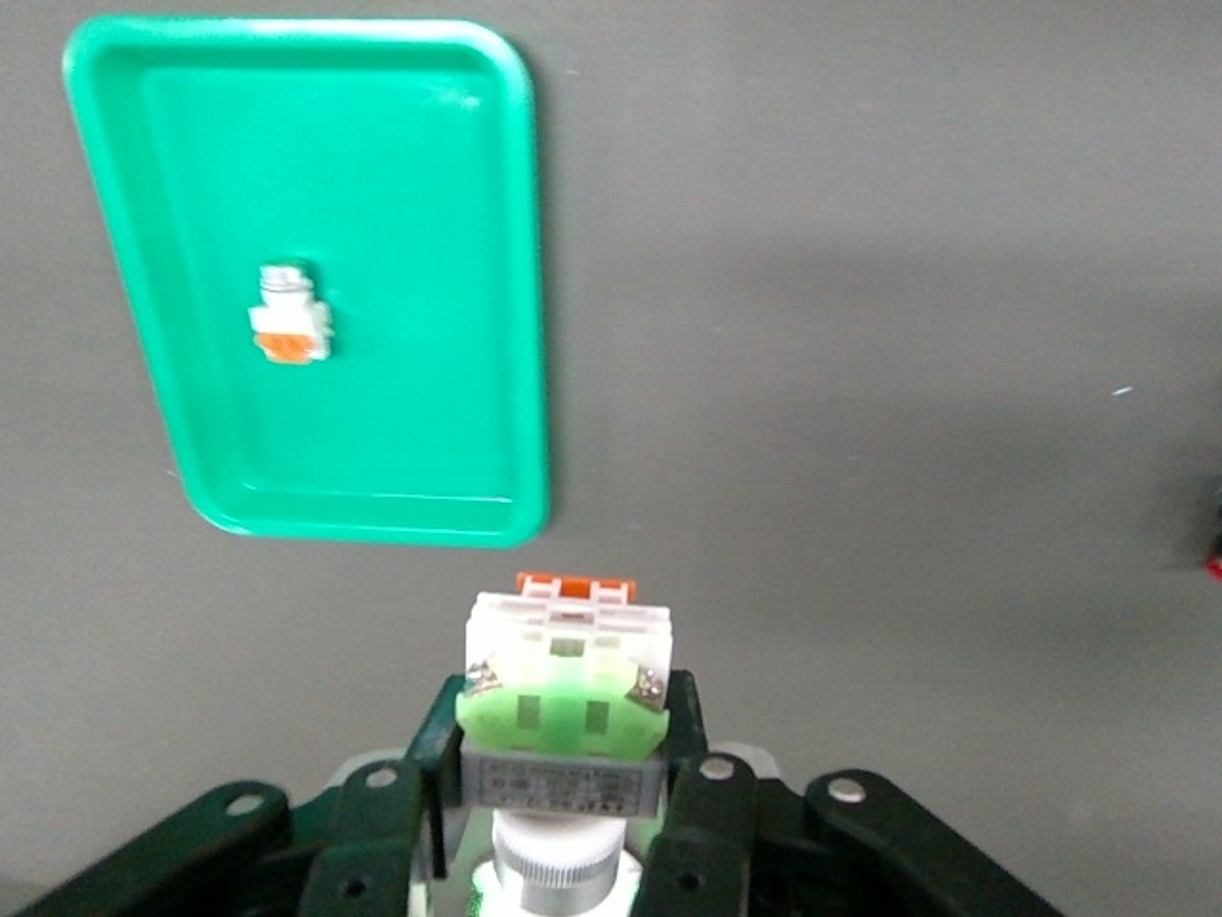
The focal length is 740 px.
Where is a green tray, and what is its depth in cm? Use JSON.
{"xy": [354, 148], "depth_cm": 44.6}
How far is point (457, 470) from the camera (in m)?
0.541
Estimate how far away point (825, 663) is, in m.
0.597
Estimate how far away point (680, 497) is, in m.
0.539
